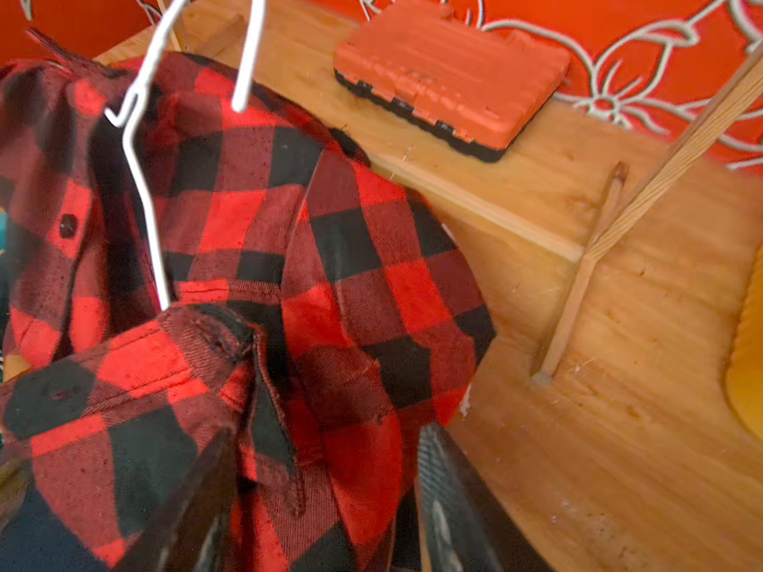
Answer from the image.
I need the approach-axis distance from the fingertips to the yellow tray near column 755, row 368. Measure in millimeters. Answer in JSON.

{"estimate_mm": 155}

Does the yellow tray near column 755, row 368 lie left or right of the jaws? Answer in JSON.

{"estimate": "right"}

